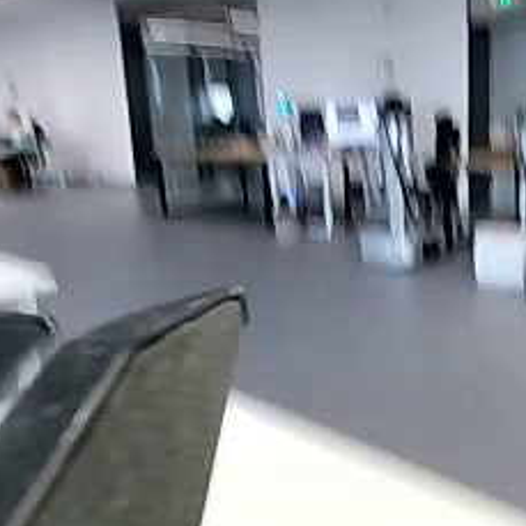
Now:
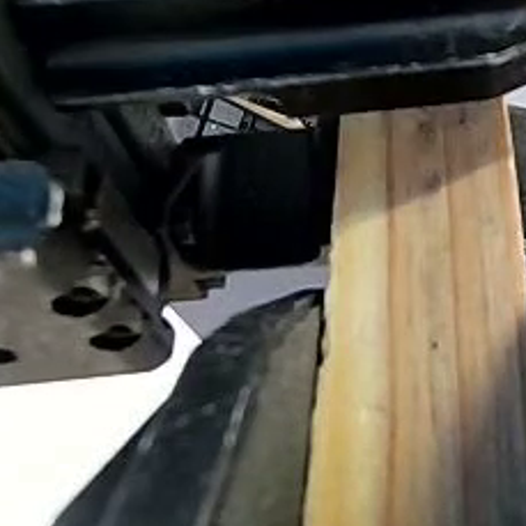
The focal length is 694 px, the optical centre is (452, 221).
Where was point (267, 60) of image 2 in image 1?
moved
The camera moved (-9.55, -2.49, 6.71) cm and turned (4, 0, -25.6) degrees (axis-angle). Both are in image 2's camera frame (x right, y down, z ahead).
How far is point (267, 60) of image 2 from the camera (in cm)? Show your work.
Match in image 1: it moved, so can't triangulate
Estimated depth ≈ 8.1 cm
